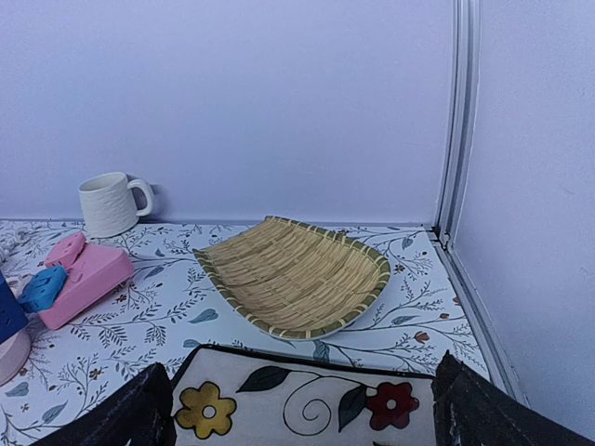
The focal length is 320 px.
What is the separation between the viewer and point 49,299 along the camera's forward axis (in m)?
0.266

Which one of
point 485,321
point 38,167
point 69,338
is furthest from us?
point 38,167

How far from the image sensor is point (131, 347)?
27.2 centimetres

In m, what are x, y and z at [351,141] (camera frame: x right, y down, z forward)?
(0.078, -0.118, 0.456)

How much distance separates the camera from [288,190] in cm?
50.0

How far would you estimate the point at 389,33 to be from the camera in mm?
375

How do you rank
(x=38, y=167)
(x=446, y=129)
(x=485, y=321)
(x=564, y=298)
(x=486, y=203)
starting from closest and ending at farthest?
(x=564, y=298)
(x=485, y=321)
(x=486, y=203)
(x=446, y=129)
(x=38, y=167)

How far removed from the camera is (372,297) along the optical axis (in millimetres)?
284

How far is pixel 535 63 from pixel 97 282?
0.528 metres

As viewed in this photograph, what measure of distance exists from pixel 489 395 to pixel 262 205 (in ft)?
1.546

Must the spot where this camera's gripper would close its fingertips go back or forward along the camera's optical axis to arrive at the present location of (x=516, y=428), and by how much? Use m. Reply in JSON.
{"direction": "back", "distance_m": 0.043}

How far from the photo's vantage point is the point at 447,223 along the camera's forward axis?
1.563 feet

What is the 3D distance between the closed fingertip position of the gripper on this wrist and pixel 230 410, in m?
0.158

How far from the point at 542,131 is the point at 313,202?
0.348 metres

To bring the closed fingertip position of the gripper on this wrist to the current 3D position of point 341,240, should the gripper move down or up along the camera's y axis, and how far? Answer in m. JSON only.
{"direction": "up", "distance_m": 0.030}

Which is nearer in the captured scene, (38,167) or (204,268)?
(204,268)

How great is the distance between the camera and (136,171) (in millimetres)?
505

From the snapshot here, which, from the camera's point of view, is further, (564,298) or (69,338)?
(69,338)

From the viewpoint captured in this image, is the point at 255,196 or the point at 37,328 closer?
the point at 37,328

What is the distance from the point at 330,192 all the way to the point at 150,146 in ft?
1.014

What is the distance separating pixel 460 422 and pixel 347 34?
44.3 cm

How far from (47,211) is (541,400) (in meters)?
0.896

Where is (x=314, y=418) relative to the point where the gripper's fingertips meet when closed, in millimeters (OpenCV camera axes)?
(10, 93, 110)

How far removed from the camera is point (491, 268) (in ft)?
1.151

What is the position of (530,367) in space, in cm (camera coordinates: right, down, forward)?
(22.7, 14.4, 23.1)

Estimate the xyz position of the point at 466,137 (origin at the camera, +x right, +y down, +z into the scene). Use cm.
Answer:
(24.2, -12.2, 40.5)

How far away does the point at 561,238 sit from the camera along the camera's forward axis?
216 mm
